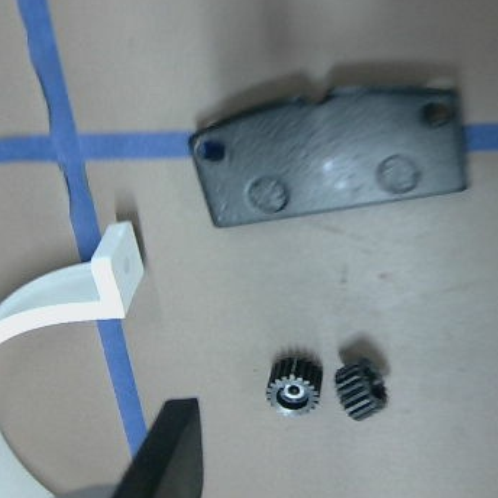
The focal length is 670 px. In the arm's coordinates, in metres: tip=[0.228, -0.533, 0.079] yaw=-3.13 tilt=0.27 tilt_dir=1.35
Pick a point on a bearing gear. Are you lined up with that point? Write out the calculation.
Bearing gear: pixel (293, 390)
Where the gripper would land: (401, 237)
Offset right in the image ≈ -0.042 m
Offset up in the image ≈ -0.069 m
Image right, in the arm's axes = (cos(yaw), sin(yaw)) = (cos(-3.13), sin(-3.13)) = (-1.000, -0.012)
Image up, in the arm's axes = (-sin(yaw), cos(yaw)) = (0.012, -1.000)
Move = offset right · image right + offset up · image up = -0.042 · (-1.000, -0.012) + (-0.069) · (0.012, -1.000) = (0.041, 0.070) m
Goal = tip + move = (0.228, -0.533) + (0.041, 0.070) = (0.269, -0.463) m
Length of the move = √(0.041² + 0.070²) = 0.081 m
Lined up (within 0.02 m)? 0.081 ≥ 0.02, so no
